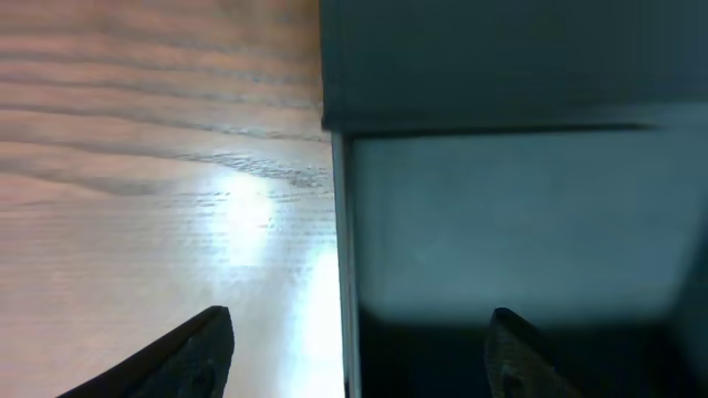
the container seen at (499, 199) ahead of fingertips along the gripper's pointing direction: 94 millimetres
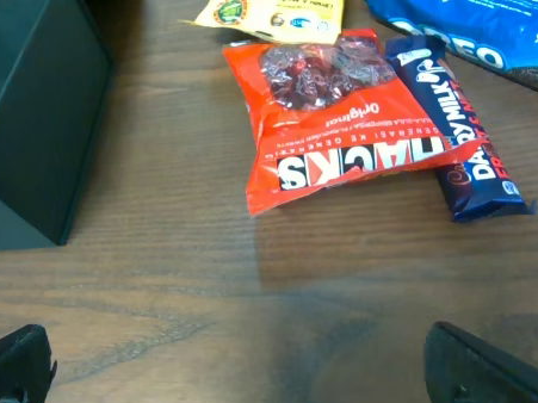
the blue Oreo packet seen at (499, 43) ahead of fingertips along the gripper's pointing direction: 177 millimetres
